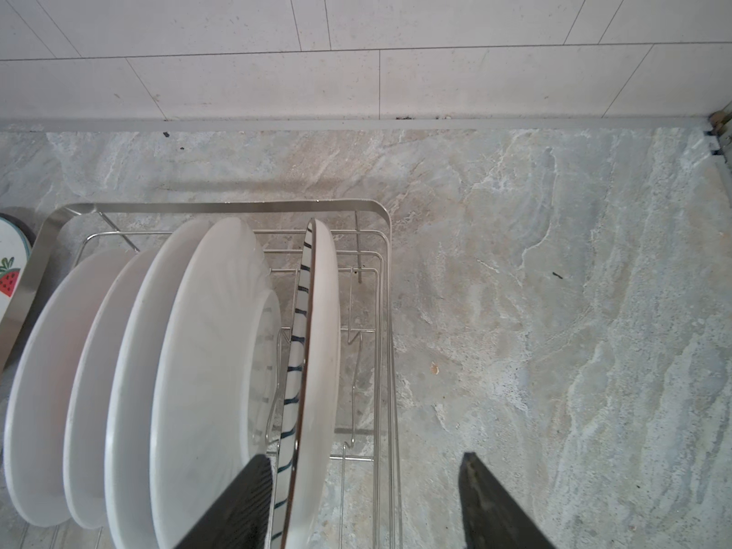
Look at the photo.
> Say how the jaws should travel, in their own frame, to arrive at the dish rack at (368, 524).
0.3 in right; 8.3 in down; 3.9 in forward.
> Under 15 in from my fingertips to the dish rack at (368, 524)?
Yep.
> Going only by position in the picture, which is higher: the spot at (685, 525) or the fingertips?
The fingertips.
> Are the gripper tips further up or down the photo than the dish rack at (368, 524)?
Up.
